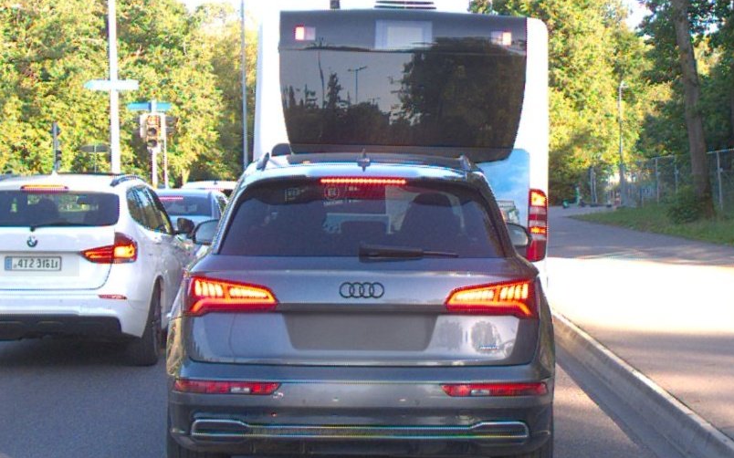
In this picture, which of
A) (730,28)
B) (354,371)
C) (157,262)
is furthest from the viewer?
(730,28)

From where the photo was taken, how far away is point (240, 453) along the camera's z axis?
688 cm

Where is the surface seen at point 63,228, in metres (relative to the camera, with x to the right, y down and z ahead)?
(-2.39, 0.00, 11.67)

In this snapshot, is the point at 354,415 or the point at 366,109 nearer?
the point at 354,415

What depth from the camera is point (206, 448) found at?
679 cm

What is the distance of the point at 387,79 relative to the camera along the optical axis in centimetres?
1228

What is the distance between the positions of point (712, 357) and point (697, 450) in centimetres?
303

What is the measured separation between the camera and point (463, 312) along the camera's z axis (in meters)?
6.63

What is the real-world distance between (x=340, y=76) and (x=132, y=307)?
8.21 feet

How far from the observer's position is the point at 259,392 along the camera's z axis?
6512 mm

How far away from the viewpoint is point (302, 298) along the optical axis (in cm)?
654

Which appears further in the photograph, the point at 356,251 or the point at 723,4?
the point at 723,4

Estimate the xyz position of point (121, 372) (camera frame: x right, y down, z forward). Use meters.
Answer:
(-1.97, 1.10, 11.95)

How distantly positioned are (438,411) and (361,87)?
6070 mm

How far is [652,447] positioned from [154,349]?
492 centimetres

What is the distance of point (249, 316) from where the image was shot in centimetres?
664

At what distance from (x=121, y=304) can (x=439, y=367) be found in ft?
18.4

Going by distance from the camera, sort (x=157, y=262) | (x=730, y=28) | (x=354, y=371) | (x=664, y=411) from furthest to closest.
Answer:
(x=730, y=28), (x=157, y=262), (x=664, y=411), (x=354, y=371)

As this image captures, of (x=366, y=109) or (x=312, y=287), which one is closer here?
(x=312, y=287)

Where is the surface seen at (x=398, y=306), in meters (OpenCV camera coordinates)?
(0.14, 0.33, 6.56)

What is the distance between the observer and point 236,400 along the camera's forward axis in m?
6.57

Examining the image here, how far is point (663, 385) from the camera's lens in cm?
989

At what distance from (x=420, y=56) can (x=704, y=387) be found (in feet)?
12.8
